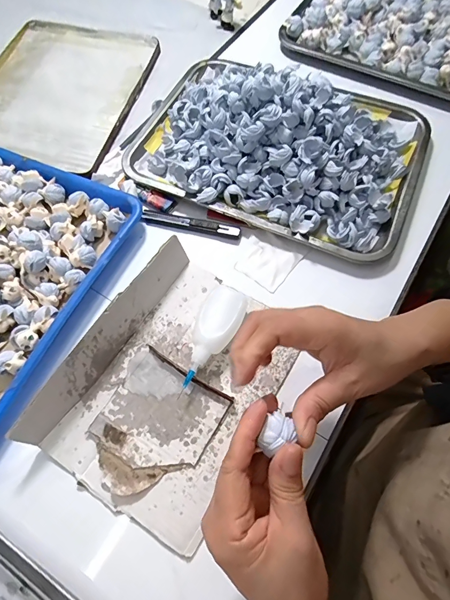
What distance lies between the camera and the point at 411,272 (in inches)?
15.58

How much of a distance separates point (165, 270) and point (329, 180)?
0.684 ft

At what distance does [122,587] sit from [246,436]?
0.182 meters

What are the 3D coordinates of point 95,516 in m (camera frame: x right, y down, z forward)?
(-0.109, 0.183, 0.297)

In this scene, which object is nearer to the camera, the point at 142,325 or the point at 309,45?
the point at 142,325

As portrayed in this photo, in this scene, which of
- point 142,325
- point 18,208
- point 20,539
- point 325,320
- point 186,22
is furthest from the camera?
point 186,22

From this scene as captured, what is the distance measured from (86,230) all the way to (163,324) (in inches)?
5.54

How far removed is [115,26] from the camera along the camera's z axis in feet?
1.921

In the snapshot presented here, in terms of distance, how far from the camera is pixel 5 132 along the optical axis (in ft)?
1.572

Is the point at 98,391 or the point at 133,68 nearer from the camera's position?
the point at 98,391

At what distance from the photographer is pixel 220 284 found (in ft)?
1.283

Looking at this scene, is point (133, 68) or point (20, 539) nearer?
point (20, 539)

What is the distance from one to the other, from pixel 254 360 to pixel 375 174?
0.320m

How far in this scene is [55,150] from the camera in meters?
0.463

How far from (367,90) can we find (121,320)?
17.77 inches

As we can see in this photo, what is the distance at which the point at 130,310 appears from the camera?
0.346 m

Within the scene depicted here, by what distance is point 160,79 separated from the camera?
521 millimetres

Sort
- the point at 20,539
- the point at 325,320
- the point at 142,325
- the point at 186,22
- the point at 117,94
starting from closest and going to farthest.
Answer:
1. the point at 325,320
2. the point at 20,539
3. the point at 142,325
4. the point at 117,94
5. the point at 186,22

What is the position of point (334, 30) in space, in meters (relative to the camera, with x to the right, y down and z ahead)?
(0.160, -0.392, 0.509)

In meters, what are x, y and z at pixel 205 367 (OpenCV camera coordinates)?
(-0.020, 0.067, 0.350)

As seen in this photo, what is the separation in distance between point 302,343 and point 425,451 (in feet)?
0.432

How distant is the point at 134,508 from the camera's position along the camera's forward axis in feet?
0.981

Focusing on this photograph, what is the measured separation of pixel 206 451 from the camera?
1.044 ft
